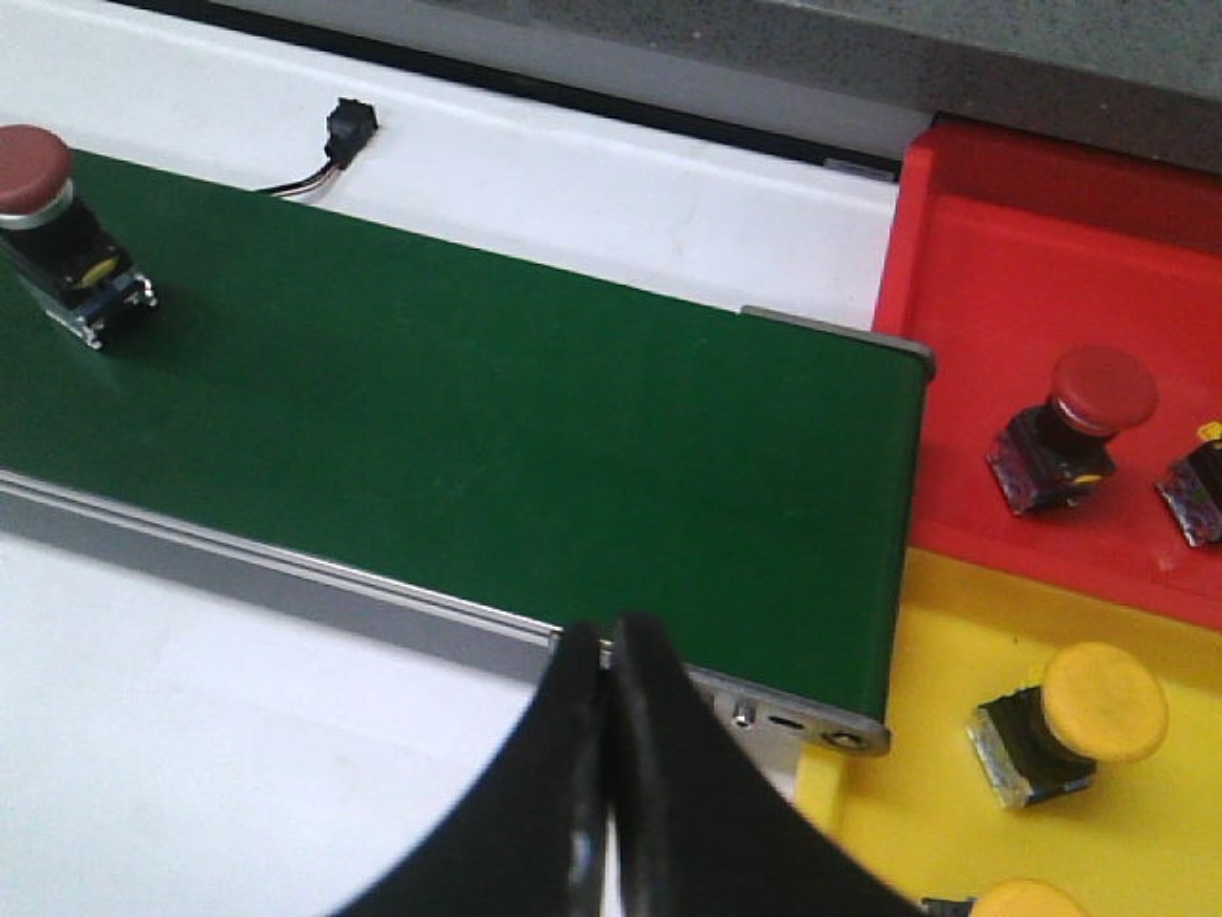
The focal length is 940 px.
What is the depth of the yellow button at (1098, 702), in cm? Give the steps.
Physical span ≈ 3.7 cm
Opposite edges: (1043, 702), (1165, 702)
Apparent span = 1165 - 1043 = 122 px
Depth = focal length * physical span / apparent span = 940 * 3.7 / 122 = 28.5 cm
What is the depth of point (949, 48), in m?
0.437
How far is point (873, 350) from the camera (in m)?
0.369
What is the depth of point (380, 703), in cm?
36.2
